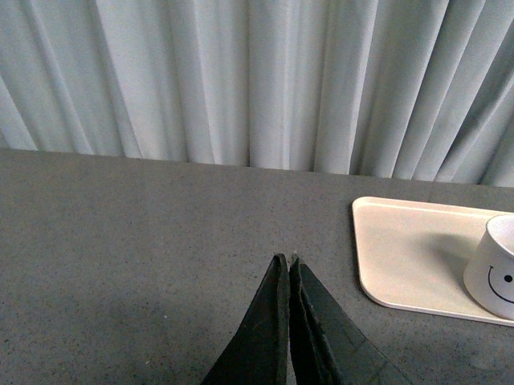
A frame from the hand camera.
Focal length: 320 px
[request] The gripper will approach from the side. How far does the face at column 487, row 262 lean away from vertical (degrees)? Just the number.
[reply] 2
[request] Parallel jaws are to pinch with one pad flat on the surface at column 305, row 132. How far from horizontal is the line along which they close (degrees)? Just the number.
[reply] 5
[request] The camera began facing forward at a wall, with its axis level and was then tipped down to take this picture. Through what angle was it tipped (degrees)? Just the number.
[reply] 30
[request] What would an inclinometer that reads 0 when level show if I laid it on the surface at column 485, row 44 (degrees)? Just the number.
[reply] 79
